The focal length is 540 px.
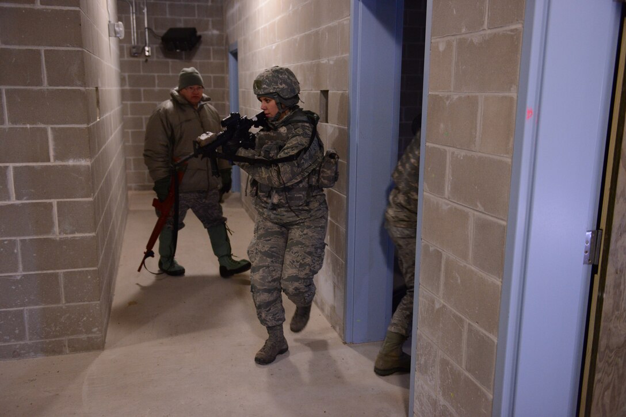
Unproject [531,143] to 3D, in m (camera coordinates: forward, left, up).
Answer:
(1.44, -0.58, 0.17)

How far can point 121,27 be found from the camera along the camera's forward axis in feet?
15.5

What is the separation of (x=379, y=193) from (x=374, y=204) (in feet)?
0.21

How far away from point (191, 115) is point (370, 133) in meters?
1.74

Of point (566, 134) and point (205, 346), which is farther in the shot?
point (205, 346)

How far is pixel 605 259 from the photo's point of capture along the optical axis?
156 centimetres

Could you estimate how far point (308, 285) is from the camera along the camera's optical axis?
2.86m

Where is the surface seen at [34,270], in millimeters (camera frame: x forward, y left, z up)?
(2816, 1441, -319)

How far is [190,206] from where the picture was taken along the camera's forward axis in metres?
4.05

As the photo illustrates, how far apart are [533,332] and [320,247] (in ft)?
4.70

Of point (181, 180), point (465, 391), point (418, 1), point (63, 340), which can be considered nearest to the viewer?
point (465, 391)

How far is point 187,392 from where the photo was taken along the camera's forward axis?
256 centimetres

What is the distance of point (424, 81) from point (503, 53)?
47 cm

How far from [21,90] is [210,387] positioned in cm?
170

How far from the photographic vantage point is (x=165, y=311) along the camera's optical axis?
350cm

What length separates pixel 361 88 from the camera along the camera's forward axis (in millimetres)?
2713

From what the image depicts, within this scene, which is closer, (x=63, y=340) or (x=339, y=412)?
(x=339, y=412)

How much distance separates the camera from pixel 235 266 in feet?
13.7

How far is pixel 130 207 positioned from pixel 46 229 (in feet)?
12.5

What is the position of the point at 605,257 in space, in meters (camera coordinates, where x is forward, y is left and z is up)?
(1.56, -0.84, -0.14)

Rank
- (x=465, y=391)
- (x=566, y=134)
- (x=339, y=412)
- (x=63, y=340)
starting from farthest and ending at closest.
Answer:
(x=63, y=340) > (x=339, y=412) > (x=465, y=391) > (x=566, y=134)

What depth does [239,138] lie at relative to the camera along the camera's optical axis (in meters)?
2.82

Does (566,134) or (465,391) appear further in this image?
(465,391)
